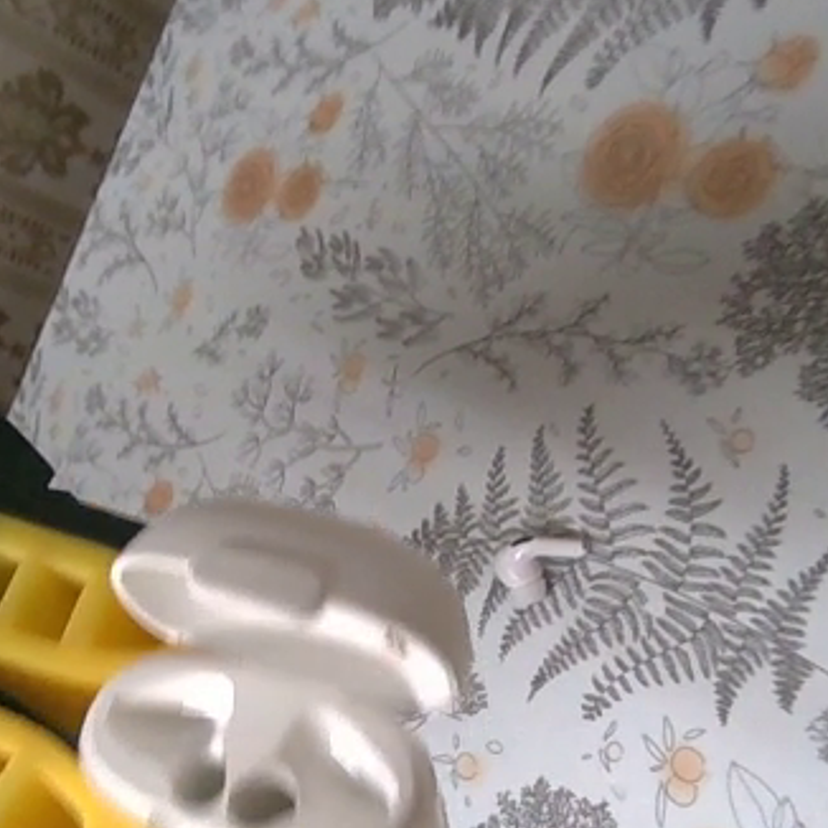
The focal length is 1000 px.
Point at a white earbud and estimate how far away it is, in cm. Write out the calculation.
Position in the image: (519, 565)
Endpoints: (509, 587), (559, 537)
Size in the image = √((559 - 509)² + (587 - 537)²) = 71 px
Physical size ≈ 2.4 cm
Distance = focal length × physical size / size in the image = 1000 × 2.4 / 71 = 33.8 cm
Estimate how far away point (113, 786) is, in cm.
11.6
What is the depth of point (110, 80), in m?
0.650
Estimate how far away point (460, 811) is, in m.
0.346
